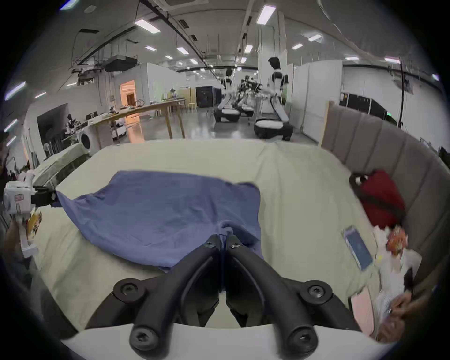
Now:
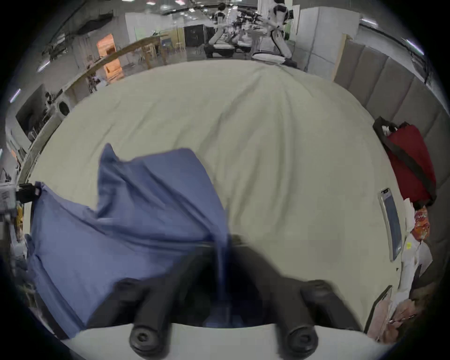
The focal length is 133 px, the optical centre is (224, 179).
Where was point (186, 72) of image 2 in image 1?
[218, 163]
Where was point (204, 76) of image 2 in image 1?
[234, 174]
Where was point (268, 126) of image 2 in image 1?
[277, 220]
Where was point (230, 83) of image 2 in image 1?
[253, 183]
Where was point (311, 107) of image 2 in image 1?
[301, 198]
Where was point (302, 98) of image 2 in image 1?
[297, 190]
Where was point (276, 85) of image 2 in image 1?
[281, 182]
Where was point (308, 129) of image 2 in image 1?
[297, 217]
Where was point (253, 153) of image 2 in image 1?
[271, 236]
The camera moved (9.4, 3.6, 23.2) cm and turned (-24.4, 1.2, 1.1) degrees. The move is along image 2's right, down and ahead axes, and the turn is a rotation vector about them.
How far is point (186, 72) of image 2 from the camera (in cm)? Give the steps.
In image 1: (218, 163)
Lens distortion: too large to triangulate
Depth ≈ 38.3 cm
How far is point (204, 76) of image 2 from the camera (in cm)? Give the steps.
In image 1: (234, 174)
Lens distortion: too large to triangulate
Depth ≈ 33.1 cm
